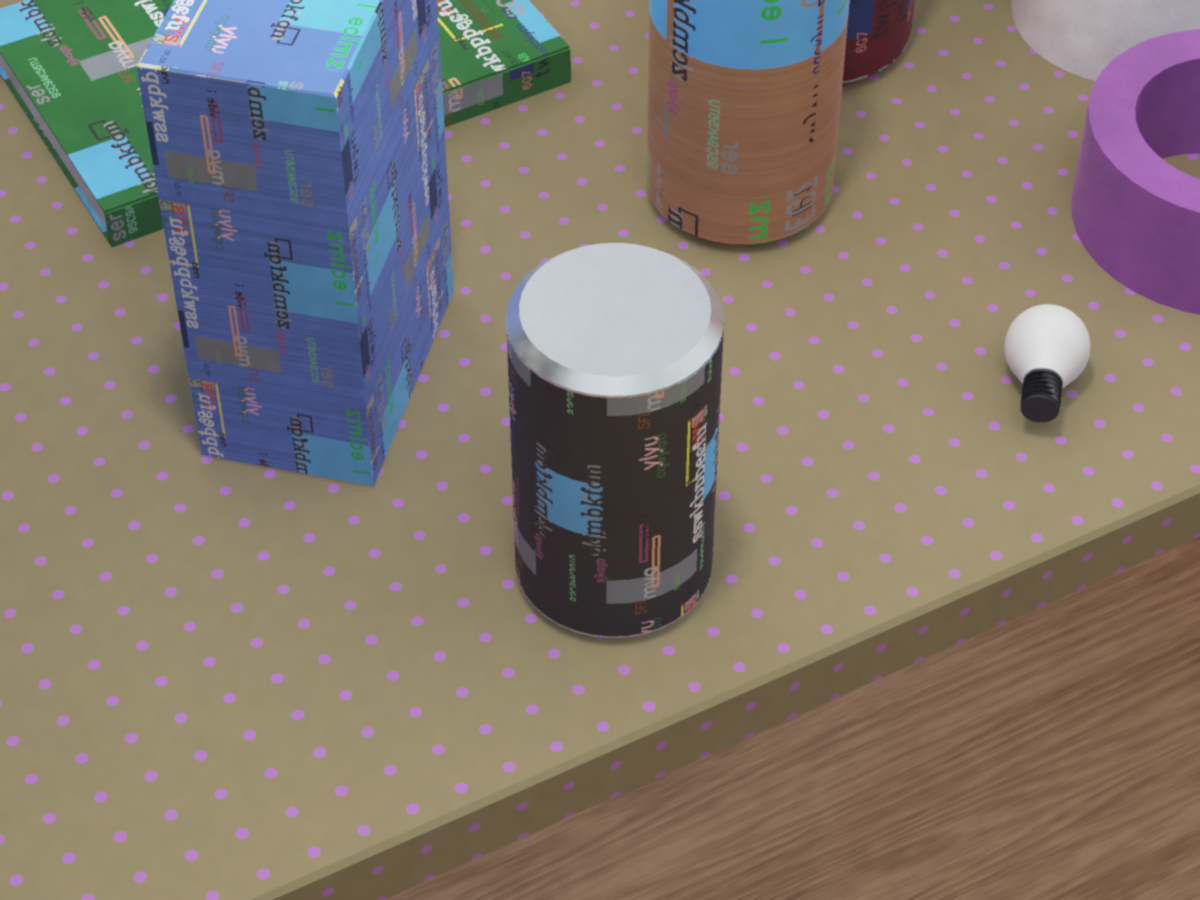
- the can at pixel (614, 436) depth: 769 millimetres.
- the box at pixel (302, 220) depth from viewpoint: 803 millimetres.
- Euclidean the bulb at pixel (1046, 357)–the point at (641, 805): 806 millimetres.
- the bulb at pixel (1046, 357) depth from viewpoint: 899 millimetres.
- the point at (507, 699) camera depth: 827 millimetres.
